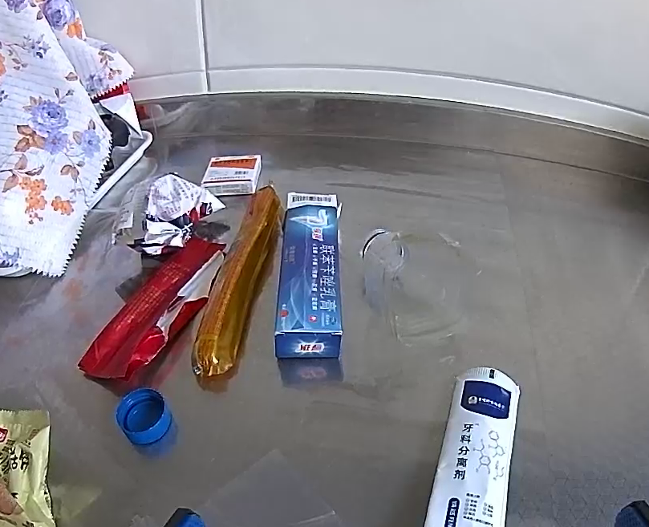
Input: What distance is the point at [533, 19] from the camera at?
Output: 43.0 centimetres
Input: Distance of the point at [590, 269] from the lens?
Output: 36.1 centimetres
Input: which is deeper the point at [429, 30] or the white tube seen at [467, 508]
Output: the point at [429, 30]
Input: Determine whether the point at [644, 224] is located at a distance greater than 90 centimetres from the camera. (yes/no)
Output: no
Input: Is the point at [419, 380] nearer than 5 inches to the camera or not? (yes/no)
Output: no
